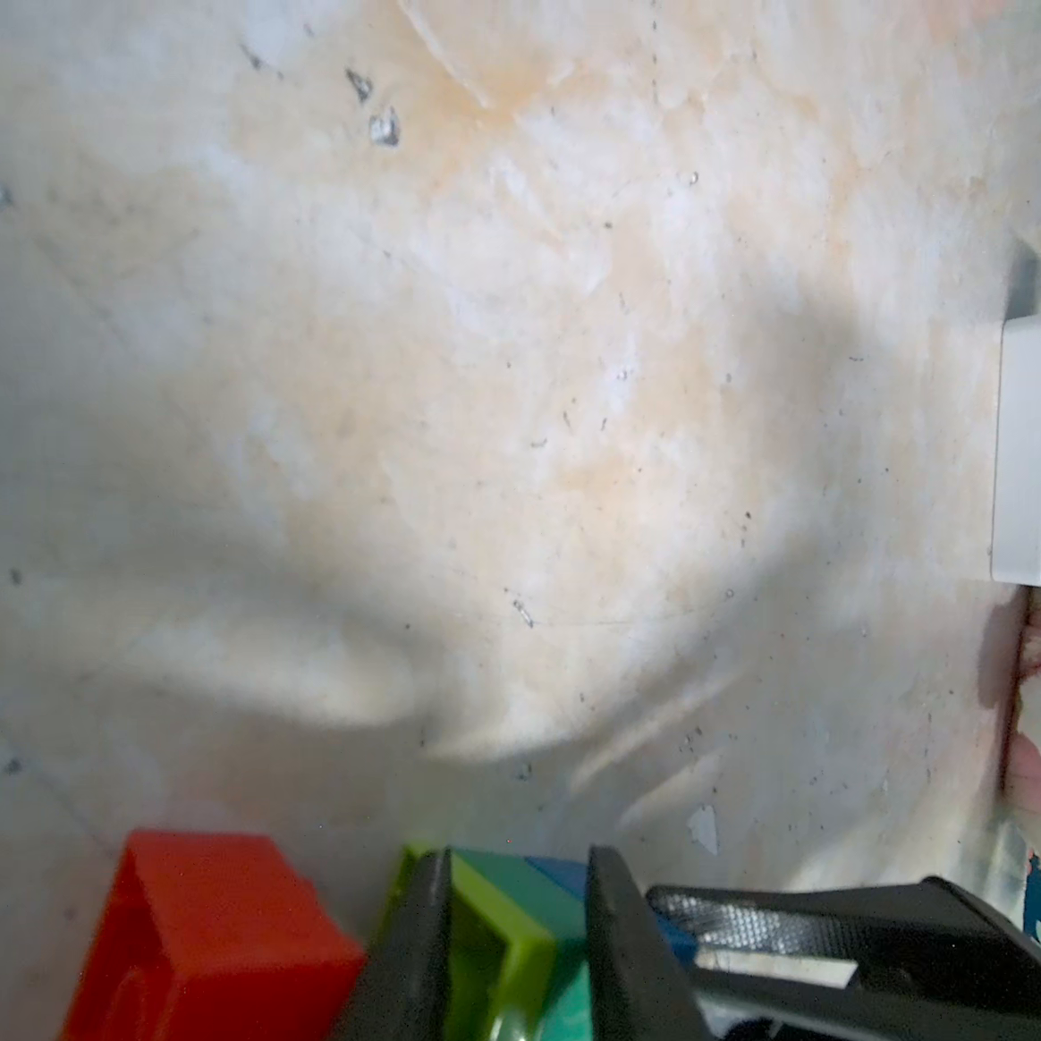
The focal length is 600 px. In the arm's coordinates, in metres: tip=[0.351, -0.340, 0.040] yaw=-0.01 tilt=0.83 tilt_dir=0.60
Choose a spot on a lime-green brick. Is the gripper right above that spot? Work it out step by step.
Lime-green brick: pixel (514, 938)
Where the gripper would land: (489, 854)
Offset right in the image: about -0.008 m (measured parallel to the ground, though from here the point appears right of the landing spot)
Offset up in the image: about -0.003 m
Image right, in the arm's axes = (cos(yaw), sin(yaw)) = (cos(-0.01), sin(-0.01)) = (1.000, -0.010)
Image up, in the arm's axes = (-sin(yaw), cos(yaw)) = (0.010, 1.000)
Move = offset right * image right + offset up * image up = -0.008 * (1.000, -0.010) + (-0.003) * (0.010, 1.000) = (-0.008, -0.003) m
Target = tip + move = (0.351, -0.340) + (-0.008, -0.003) = (0.343, -0.343) m
Length of the move = sqrt((-0.008)^2 + (-0.003)^2) = 0.009 m
Lined up (within 0.02 m)? 0.009 < 0.02, so yes
